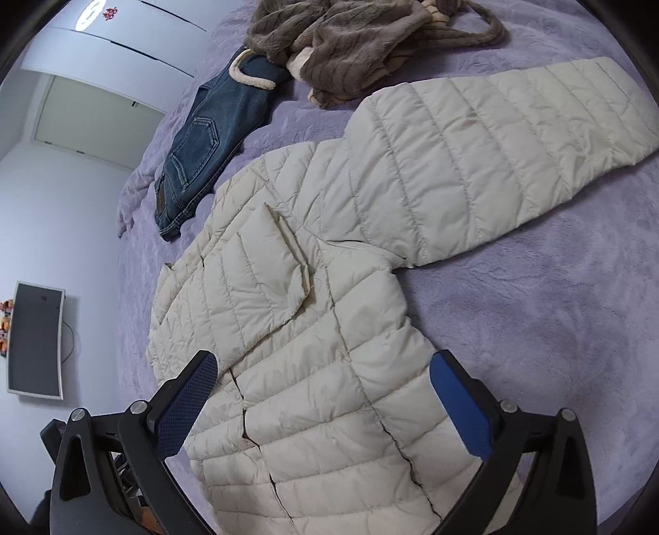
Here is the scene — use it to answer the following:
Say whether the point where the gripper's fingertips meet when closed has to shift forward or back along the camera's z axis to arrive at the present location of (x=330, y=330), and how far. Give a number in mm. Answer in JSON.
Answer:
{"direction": "forward", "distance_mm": 53}

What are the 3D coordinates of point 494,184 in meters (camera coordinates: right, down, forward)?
(0.113, -0.063, 0.130)

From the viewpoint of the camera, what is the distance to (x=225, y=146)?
0.374m

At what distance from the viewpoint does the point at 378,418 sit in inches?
5.91

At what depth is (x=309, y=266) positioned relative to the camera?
21.8 cm

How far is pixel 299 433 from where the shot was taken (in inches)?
7.17

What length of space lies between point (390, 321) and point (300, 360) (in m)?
0.081

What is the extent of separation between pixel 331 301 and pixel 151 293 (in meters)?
0.524

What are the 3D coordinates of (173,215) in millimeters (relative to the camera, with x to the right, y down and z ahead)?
(-299, -129, 430)

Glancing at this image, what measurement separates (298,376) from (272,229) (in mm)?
134

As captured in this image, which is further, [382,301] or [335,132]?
[335,132]

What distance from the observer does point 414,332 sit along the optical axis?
0.151 meters

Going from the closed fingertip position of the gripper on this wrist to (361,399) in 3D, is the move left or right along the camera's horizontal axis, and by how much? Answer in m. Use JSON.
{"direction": "right", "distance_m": 0.025}

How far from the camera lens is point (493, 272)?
0.459 feet

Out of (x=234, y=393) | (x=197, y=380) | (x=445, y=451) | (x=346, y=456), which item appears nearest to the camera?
(x=197, y=380)

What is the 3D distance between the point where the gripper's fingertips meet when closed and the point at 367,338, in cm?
4.3

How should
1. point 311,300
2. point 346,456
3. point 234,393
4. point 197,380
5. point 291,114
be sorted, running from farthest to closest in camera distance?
point 291,114
point 234,393
point 311,300
point 346,456
point 197,380

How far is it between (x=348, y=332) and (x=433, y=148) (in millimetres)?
146

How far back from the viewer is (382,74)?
0.204 meters

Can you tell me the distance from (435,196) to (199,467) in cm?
44.6

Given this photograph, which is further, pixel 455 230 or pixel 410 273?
pixel 410 273

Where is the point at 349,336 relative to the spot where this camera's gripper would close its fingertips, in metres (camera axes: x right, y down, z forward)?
(0.017, 0.003, 0.042)

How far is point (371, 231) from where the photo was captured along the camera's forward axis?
0.184m

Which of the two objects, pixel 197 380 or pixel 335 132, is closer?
pixel 197 380

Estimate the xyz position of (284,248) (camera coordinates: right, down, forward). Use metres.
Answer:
(-0.034, -0.028, 0.221)

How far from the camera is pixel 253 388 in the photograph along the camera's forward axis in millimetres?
219

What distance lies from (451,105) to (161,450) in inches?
10.37
